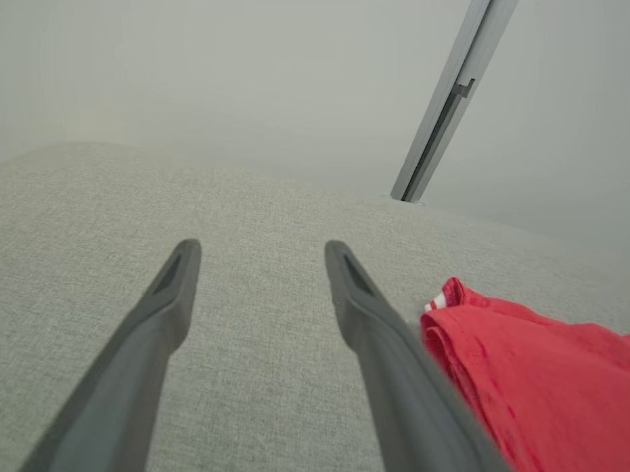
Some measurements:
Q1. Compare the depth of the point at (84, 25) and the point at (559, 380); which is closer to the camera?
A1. The point at (559, 380).

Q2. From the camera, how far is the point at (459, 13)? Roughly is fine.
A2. Roughly 576 millimeters.

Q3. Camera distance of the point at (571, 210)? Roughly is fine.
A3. Roughly 782 millimeters.

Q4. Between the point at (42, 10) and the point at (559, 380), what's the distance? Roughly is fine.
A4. Roughly 914 millimeters.

